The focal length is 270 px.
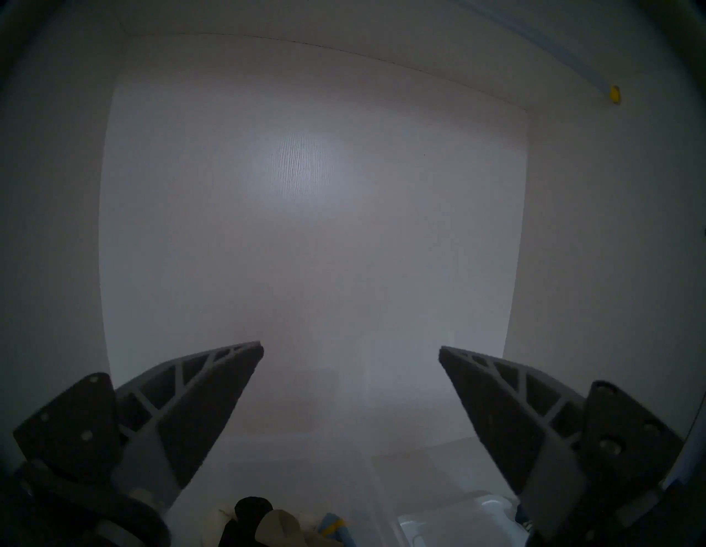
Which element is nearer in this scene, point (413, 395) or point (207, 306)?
point (207, 306)

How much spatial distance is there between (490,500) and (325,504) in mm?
371

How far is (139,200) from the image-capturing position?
1.477 feet

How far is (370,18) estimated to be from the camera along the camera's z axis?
0.397 m

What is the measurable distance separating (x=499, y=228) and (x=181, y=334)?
779 millimetres

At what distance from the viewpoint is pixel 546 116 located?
59.3 centimetres

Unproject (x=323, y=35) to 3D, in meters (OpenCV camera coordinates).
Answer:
(-0.053, -0.455, 0.453)

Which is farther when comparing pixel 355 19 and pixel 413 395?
pixel 413 395

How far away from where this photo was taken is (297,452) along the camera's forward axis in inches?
23.57

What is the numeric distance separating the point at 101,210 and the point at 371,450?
81.4cm

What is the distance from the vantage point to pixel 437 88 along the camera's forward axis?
573 mm

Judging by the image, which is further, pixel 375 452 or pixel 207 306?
pixel 375 452

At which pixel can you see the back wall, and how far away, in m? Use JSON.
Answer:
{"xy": [305, 172], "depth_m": 0.526}

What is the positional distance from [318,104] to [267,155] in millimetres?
147

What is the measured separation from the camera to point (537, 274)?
640mm

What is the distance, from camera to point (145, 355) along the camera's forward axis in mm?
485

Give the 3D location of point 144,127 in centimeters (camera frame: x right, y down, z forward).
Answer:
(-39.1, -27.4, 43.2)

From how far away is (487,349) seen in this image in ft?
2.341
